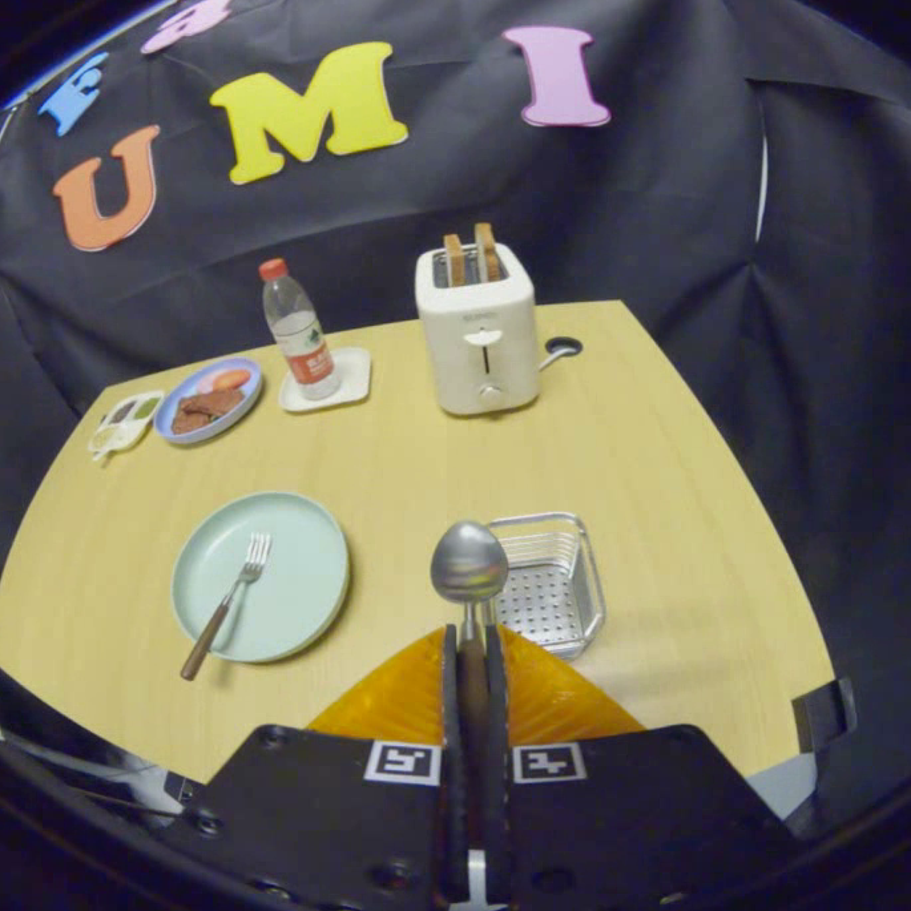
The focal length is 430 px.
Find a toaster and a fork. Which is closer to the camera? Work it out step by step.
Toaster: at (471, 278), depth ~ 45.6 cm
Fork: at (258, 537), depth ~ 40.3 cm
Comparison: 40.3 < 45.6
Closer: fork
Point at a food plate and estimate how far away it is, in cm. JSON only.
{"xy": [287, 604], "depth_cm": 34.4}
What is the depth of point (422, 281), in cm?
45.9
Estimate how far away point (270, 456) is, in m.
0.51
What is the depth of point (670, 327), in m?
0.86
